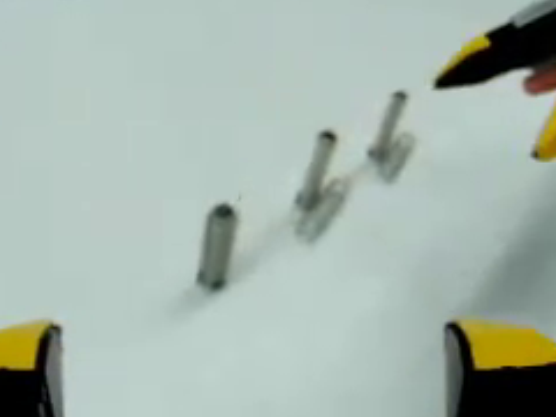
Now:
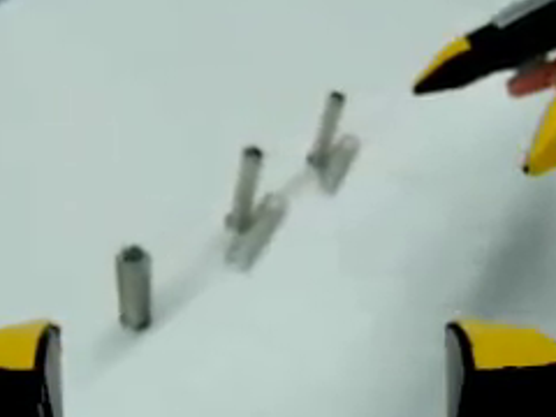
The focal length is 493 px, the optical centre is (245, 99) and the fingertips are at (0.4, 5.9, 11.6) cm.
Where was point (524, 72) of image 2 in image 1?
[540, 72]
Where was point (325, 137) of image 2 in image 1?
[386, 134]
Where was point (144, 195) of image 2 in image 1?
[204, 176]
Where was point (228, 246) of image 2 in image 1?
[297, 221]
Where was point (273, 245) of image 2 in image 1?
[337, 223]
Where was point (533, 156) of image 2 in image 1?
[543, 144]
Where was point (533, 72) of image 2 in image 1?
[549, 72]
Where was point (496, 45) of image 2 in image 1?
[514, 43]
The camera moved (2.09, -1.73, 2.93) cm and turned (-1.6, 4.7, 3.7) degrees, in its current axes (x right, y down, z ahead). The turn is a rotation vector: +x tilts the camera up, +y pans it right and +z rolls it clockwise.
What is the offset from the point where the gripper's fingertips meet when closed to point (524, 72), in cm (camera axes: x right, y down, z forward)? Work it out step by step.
In image 1: (540, 72)
Lens distortion: too large to triangulate
Depth ≈ 28.5 cm
Right of the camera ≈ 18.2 cm
Down from the camera ≈ -1.7 cm
From the fingertips = (right, down, depth) - fingertips = (18.2, -1.7, 28.5) - (0.4, 5.9, 11.6) = (17.8, -7.6, 16.9) cm
Is that point where the fingertips would close? no
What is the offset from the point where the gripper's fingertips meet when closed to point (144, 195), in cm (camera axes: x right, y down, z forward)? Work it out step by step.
In image 1: (204, 176)
Lens distortion: too large to triangulate
Depth ≈ 29.6 cm
Right of the camera ≈ -6.3 cm
Down from the camera ≈ 6.0 cm
From the fingertips = (right, down, depth) - fingertips = (-6.3, 6.0, 29.6) - (0.4, 5.9, 11.6) = (-6.7, 0.1, 18.0) cm
Is that point where the fingertips would close? no
